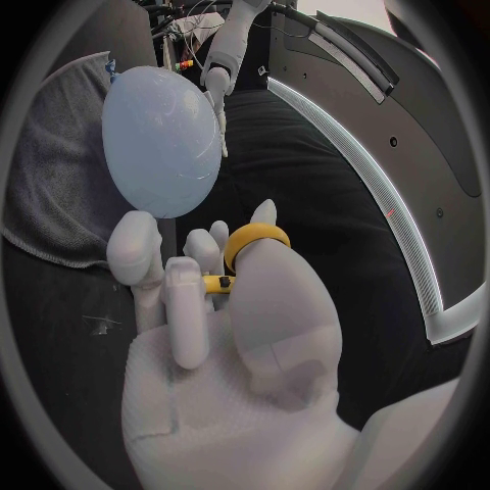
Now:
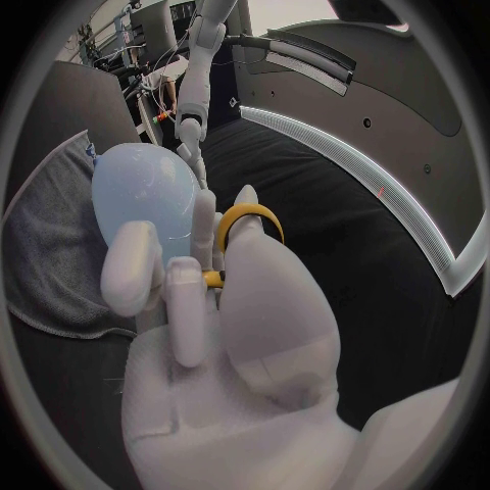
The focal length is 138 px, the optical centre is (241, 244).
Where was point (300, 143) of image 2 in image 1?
[322, 135]
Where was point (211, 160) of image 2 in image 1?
[230, 121]
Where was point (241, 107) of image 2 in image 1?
[269, 79]
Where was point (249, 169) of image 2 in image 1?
[267, 142]
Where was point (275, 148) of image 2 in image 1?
[296, 130]
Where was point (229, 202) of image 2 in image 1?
[239, 168]
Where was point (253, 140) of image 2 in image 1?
[276, 115]
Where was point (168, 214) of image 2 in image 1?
[184, 149]
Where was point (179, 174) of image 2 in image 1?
[202, 111]
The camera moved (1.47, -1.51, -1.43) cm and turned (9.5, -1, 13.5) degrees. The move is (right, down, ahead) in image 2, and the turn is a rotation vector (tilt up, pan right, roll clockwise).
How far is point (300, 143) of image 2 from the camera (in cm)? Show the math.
Same point in image 1: (322, 135)
Lens distortion: too large to triangulate
Depth by eye ≈ 165.6 cm
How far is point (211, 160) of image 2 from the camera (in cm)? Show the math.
Same point in image 1: (230, 121)
Lens distortion: too large to triangulate
Depth by eye ≈ 159.8 cm
